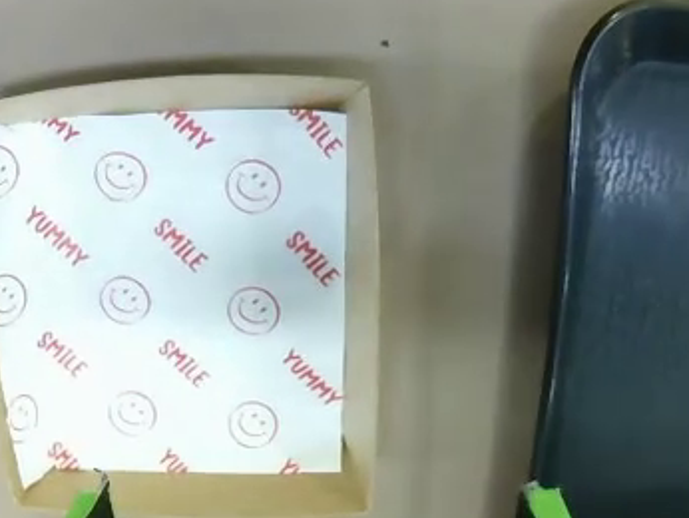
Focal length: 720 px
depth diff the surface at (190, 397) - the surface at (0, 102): 4.5 cm
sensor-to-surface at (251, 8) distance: 21.8 cm
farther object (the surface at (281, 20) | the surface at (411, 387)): the surface at (411, 387)
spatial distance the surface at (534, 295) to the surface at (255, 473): 12.2 cm
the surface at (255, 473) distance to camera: 26.2 cm
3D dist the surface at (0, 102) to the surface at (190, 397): 12.3 cm
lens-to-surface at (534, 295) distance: 24.7 cm
